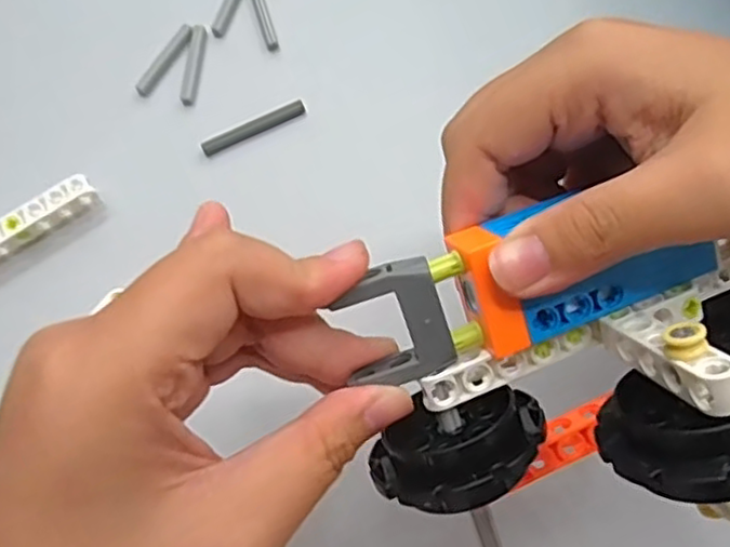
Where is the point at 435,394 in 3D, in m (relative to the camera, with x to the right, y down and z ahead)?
(0.019, 0.032, 0.192)

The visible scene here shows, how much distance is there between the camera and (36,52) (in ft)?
1.194

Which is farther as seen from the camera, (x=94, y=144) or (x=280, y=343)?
(x=94, y=144)

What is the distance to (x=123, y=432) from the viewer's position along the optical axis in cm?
15.4

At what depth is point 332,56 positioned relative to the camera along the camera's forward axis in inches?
13.76

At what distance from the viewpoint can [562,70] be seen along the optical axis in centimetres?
17.5

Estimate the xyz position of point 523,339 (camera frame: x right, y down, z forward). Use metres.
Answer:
(0.042, 0.017, 0.186)

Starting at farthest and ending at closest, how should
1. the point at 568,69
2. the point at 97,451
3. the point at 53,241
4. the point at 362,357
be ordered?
the point at 53,241, the point at 362,357, the point at 568,69, the point at 97,451

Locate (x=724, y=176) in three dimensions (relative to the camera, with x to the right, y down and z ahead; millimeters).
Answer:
(80, -22, 154)

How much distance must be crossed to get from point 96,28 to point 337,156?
134 mm

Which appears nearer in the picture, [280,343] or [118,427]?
[118,427]

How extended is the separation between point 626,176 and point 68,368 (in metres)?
0.127

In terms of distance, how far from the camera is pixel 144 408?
0.155 meters

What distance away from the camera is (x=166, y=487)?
163mm

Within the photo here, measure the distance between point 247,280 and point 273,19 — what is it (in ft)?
0.747

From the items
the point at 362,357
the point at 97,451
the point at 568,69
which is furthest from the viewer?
the point at 362,357

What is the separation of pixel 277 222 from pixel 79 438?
0.612 ft

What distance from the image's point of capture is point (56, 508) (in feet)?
0.502

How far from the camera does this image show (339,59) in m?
0.349

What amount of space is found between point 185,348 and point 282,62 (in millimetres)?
224

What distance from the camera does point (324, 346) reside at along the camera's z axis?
7.50 inches
